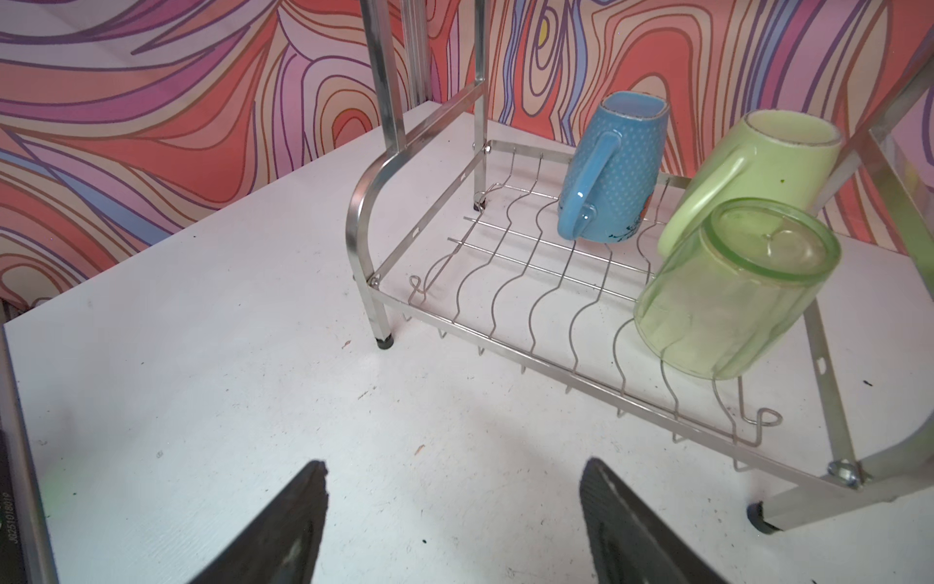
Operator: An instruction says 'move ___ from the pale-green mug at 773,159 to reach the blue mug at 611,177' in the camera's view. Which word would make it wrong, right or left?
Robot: right
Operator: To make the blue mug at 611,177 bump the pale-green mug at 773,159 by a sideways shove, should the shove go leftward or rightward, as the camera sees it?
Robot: rightward
